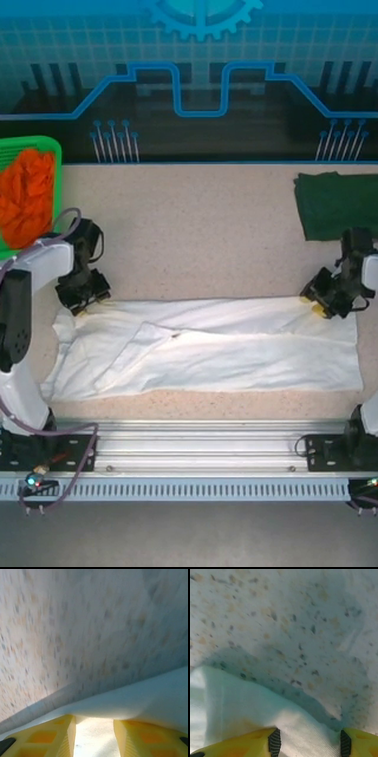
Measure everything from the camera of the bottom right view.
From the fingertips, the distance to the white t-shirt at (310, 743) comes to 0.5 centimeters.
